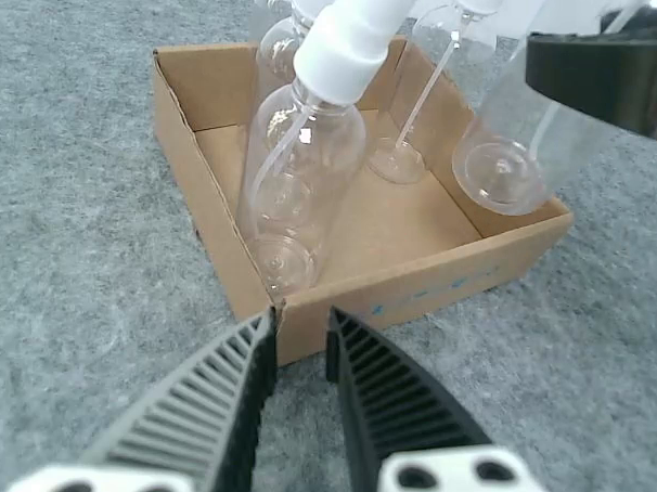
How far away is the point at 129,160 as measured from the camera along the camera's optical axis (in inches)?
9.28

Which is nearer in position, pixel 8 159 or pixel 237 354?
pixel 237 354

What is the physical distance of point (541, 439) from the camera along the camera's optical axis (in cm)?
20.4

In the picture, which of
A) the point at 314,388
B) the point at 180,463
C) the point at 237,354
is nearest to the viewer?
the point at 180,463

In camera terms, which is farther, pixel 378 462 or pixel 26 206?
pixel 26 206

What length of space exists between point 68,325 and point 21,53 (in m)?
0.172

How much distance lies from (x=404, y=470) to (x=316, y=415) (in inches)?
4.54

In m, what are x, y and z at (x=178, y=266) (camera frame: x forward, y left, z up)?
(0.205, 0.063, -0.008)

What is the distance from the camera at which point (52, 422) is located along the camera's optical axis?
0.546 ft

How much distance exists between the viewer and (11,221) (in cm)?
20.3

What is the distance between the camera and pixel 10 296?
0.612ft

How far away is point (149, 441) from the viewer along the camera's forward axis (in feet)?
0.278

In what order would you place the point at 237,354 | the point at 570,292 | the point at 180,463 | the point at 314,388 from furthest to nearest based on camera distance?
the point at 570,292 > the point at 314,388 > the point at 237,354 > the point at 180,463

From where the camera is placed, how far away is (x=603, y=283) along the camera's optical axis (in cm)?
26.1

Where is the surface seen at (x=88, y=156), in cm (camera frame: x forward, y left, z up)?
(23.1, 11.2, 4.2)

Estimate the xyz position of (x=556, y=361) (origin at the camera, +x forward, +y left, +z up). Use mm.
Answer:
(228, -106, -54)

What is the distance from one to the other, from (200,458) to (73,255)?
0.147 metres

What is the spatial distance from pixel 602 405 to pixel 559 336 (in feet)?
0.113

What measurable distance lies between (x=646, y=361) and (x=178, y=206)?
0.774ft

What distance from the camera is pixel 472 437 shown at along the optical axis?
8.6 cm

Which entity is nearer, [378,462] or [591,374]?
[378,462]

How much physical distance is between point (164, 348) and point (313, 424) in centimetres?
6.3

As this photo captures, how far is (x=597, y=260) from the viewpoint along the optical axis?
270 mm
